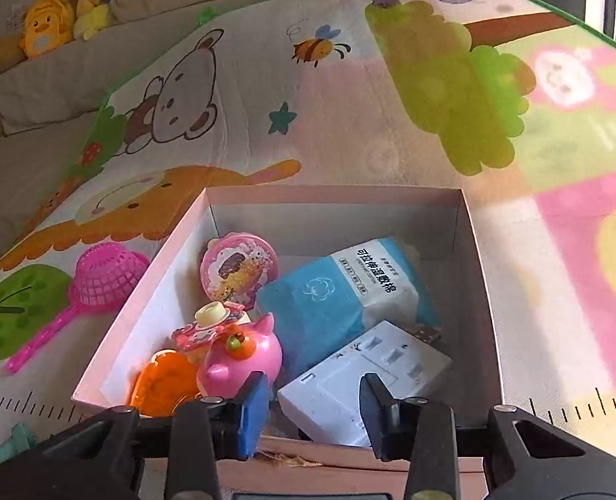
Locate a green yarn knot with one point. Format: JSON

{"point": null}

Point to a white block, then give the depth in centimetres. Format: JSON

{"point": [330, 391], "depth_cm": 18.3}

